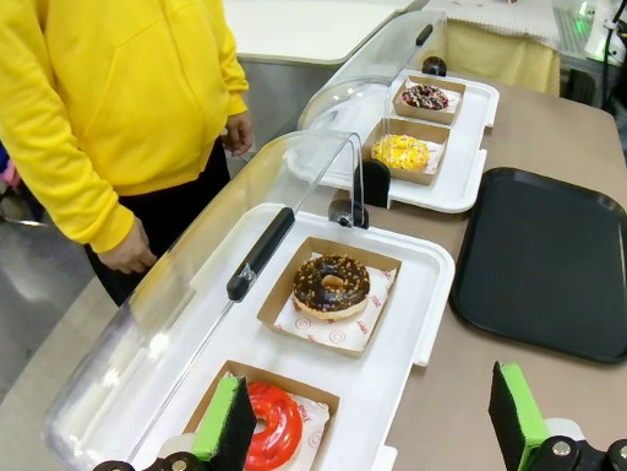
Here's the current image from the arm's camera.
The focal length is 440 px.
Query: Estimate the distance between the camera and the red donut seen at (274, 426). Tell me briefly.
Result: Close to 39.3 centimetres.
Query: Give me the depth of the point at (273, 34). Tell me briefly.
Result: 128.0 centimetres or so.
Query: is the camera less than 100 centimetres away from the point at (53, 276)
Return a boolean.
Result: false
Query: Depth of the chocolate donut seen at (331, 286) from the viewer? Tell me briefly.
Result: 52.5 centimetres.
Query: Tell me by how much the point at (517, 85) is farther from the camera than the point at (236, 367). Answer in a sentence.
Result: The point at (517, 85) is farther by 82.9 centimetres.
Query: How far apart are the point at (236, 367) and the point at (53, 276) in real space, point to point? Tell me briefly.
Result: Roughly 178.2 centimetres in a straight line.
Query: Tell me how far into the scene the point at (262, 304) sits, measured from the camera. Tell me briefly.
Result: Looks like 50.6 centimetres.
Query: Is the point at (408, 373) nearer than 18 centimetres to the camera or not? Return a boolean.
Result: false
